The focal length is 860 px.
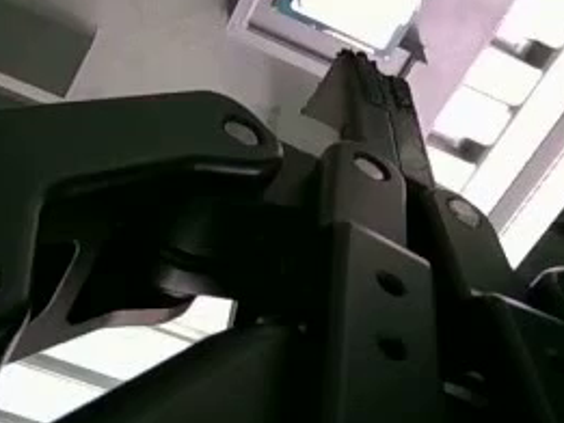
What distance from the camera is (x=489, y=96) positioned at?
27.5 centimetres

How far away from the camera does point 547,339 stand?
9.7 centimetres

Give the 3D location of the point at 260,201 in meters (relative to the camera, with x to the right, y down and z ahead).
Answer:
(-0.003, -0.001, 0.113)

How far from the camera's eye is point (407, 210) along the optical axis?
12.9 centimetres

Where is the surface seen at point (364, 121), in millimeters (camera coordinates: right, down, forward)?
(14, -16, 147)

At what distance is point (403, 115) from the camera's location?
0.517ft

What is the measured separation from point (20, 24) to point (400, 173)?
15.5 centimetres

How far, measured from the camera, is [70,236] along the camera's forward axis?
0.323 ft

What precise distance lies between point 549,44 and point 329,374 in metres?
0.213

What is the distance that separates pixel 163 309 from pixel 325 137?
0.048 m

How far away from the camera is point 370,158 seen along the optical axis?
131 mm

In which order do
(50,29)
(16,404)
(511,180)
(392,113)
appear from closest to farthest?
(392,113)
(50,29)
(511,180)
(16,404)

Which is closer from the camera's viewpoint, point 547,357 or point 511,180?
point 547,357

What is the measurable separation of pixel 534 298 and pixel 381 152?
34 mm

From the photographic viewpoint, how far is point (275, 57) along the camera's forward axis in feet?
0.855

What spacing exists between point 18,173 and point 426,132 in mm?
203

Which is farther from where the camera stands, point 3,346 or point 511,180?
point 511,180

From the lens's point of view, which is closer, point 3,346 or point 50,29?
point 3,346

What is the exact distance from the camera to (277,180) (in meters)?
0.119

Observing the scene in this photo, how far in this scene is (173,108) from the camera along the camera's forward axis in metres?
0.114

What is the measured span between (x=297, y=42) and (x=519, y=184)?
3.96 inches

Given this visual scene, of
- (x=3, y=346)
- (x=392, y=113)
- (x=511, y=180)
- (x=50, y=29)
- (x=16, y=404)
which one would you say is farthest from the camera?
(x=16, y=404)

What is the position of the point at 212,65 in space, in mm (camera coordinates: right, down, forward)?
(-21, -45, 262)
